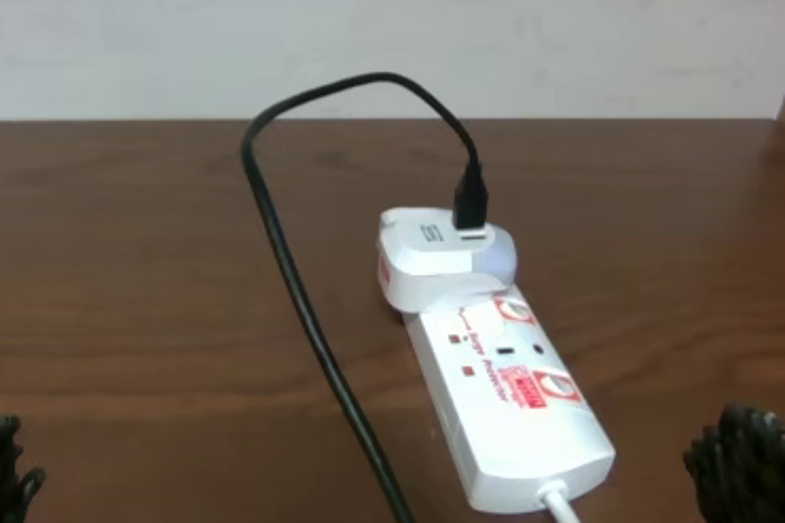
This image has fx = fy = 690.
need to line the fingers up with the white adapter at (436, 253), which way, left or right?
Right.
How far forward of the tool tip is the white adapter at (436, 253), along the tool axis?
23.5 cm.
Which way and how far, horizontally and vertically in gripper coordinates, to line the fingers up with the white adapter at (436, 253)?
Right by 4.4 cm, down by 8.3 cm.
